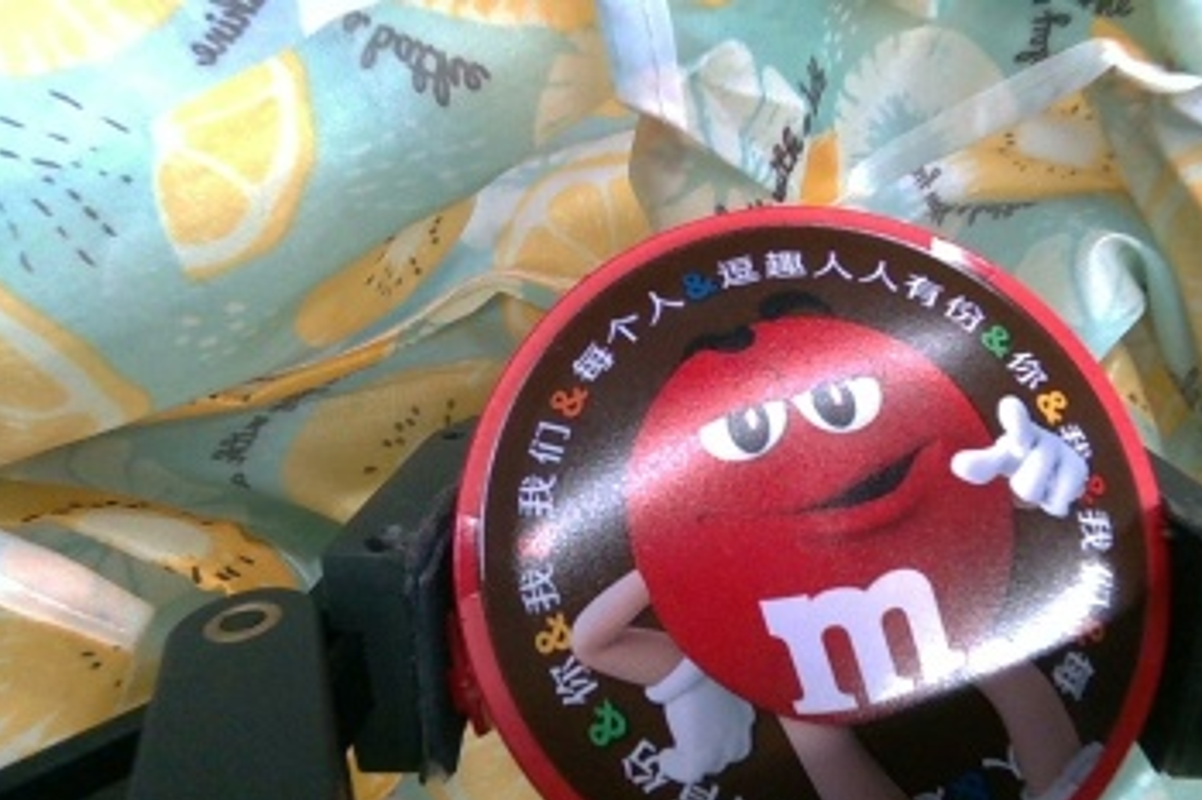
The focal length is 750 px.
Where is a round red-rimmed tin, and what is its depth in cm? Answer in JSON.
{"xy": [746, 396], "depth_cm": 7.2}
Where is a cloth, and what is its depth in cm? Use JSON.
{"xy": [307, 187], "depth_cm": 8.3}
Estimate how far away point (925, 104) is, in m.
0.133
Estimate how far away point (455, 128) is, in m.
0.086
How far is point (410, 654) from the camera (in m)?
0.069
